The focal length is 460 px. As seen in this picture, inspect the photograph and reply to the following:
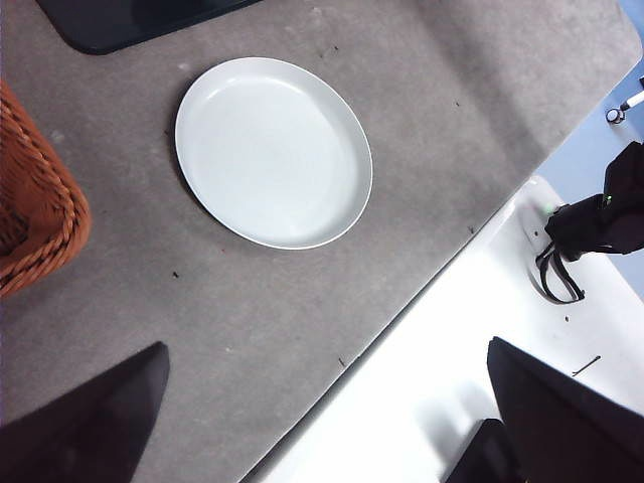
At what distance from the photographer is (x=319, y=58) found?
1.593 ft

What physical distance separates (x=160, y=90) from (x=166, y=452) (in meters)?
0.291

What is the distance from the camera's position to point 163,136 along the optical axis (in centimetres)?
38.7

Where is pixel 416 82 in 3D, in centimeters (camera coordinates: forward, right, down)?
(54.1, 10.2, -18.9)

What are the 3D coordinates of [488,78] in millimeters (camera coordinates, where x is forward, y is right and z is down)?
(600, 208, -213)

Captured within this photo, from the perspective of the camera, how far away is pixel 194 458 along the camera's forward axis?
1.089 ft

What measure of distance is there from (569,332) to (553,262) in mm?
84

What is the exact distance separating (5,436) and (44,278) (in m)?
0.283

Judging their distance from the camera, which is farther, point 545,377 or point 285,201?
point 285,201

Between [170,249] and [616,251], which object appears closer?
[170,249]

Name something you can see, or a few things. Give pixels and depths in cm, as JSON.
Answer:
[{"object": "empty plate", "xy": [273, 151], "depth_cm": 42.6}, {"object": "basket", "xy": [35, 201], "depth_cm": 29.6}]

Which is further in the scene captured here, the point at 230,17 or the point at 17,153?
the point at 230,17

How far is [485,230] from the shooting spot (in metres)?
0.521

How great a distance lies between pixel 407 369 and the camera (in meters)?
0.426

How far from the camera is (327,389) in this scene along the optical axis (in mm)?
391

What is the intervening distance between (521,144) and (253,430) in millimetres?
474

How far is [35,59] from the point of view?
0.358 metres

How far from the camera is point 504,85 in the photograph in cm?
61.2
